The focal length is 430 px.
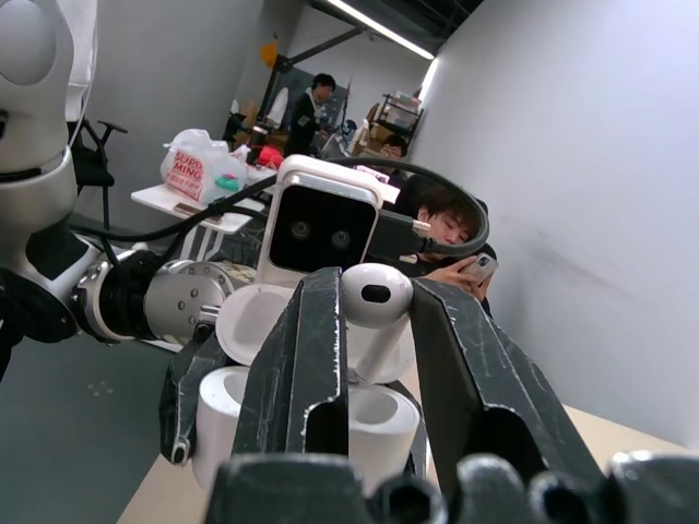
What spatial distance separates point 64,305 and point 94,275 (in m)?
0.025

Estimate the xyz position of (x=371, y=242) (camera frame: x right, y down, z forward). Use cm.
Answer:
(1.1, -0.8, 18.2)

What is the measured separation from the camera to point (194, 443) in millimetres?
106

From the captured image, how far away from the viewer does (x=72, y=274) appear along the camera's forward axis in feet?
0.916

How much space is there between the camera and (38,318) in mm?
271

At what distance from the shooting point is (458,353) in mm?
67

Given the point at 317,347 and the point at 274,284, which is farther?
the point at 274,284

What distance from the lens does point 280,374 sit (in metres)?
0.063

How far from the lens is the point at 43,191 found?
0.237 metres

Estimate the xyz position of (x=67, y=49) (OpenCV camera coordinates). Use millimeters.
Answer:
(-139, -107, 216)

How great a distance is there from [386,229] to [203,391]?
0.100m

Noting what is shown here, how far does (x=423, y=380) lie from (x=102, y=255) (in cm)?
28.3

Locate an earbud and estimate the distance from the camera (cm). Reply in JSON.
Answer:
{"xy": [374, 293], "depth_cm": 9.9}

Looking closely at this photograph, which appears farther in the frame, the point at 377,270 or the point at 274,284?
the point at 274,284

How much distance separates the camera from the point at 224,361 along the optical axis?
142 mm

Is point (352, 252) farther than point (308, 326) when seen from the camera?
Yes

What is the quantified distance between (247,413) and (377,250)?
0.130 metres

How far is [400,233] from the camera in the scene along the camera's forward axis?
0.184 m
